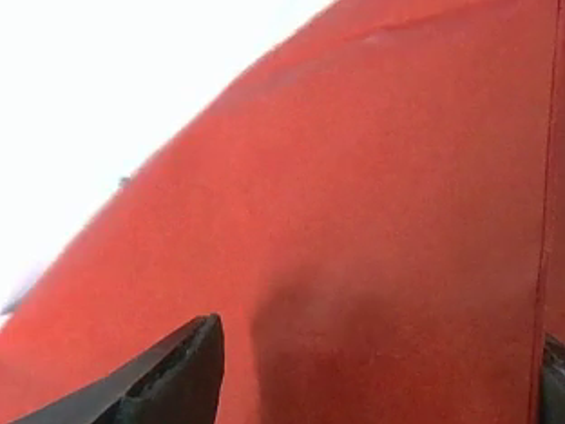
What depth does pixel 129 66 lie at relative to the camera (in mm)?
543

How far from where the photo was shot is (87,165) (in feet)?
2.112

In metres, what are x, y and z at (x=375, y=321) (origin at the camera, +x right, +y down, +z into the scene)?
(0.017, 0.020, 0.130)

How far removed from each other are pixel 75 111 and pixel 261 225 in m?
0.441

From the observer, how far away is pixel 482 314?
0.115m

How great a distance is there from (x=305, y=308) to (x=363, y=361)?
20 mm

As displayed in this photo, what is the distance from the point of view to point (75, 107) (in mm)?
570

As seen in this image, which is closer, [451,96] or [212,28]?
[451,96]

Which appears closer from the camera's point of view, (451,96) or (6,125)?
(451,96)

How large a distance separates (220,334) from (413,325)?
0.042m

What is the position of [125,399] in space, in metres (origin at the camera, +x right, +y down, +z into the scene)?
(-0.021, 0.025, 0.097)

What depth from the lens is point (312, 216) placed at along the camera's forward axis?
15.4 centimetres

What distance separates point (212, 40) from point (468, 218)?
1.455 feet

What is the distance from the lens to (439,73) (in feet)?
0.466

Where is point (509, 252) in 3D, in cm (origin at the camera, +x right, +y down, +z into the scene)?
(3.8, 0.7, 11.5)

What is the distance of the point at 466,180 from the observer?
0.126 metres

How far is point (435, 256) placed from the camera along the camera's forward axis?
12.5 centimetres

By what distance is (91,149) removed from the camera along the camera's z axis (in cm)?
62.3

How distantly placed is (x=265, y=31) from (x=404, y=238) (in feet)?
1.330
